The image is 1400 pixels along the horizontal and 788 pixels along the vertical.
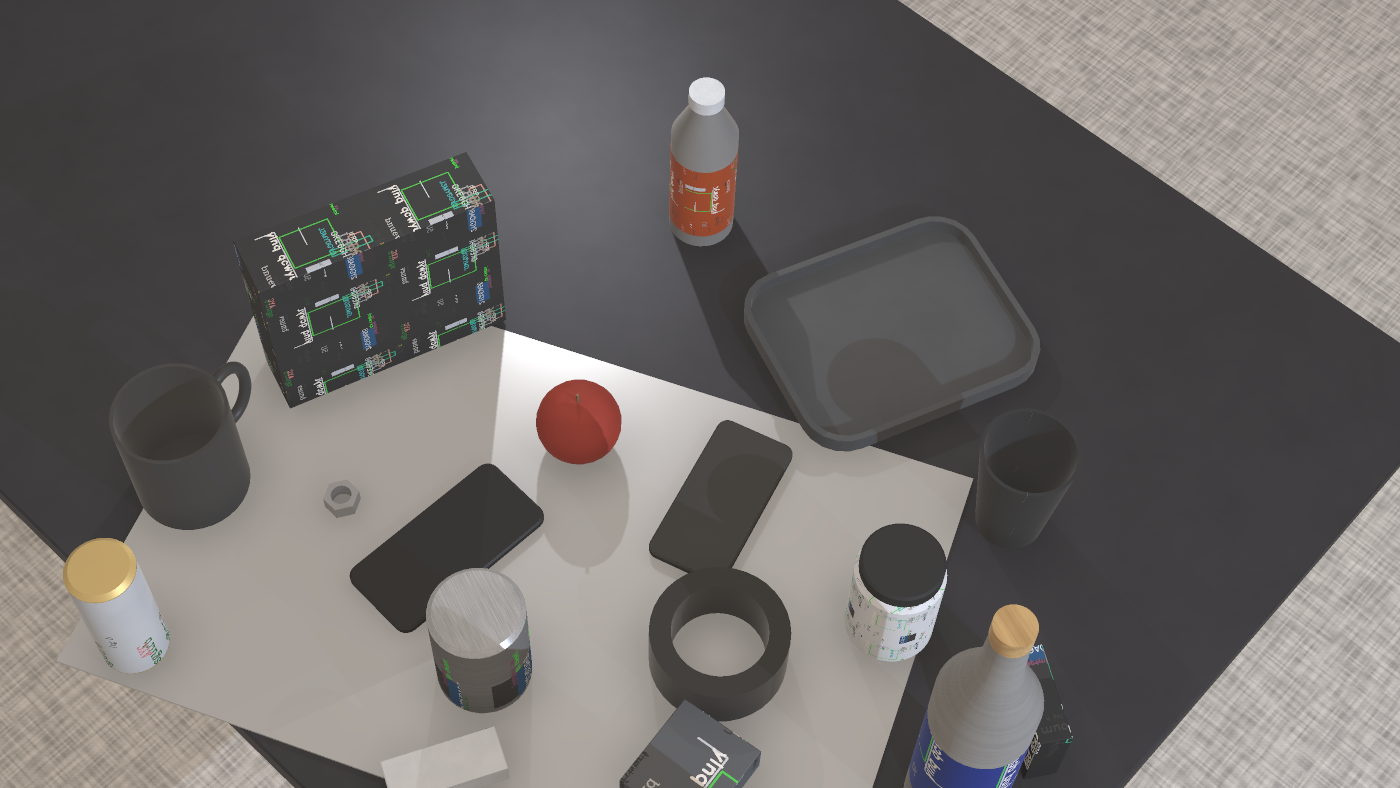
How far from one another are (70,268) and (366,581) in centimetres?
42.0

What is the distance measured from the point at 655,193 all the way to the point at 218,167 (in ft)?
1.304

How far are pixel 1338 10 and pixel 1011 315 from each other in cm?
146.6

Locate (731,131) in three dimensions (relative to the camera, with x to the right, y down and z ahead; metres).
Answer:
(0.027, -0.221, 1.722)

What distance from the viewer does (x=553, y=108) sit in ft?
6.249

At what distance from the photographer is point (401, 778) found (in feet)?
5.019

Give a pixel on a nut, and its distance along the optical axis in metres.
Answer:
[338, 490], 1.676 metres

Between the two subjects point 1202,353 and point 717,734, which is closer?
point 717,734

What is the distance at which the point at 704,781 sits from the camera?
1.529 m

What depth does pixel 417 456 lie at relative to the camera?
5.586 ft

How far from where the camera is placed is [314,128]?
6.183 feet

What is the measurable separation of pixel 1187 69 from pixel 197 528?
1781 millimetres

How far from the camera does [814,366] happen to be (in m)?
1.757

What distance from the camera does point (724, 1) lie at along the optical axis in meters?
1.980

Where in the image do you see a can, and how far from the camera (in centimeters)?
[480,639], 149.7 centimeters

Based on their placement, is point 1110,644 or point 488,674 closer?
point 488,674

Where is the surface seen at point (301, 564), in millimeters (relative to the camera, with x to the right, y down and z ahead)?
(-321, 137, 1647)

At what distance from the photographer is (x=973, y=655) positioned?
1375 mm
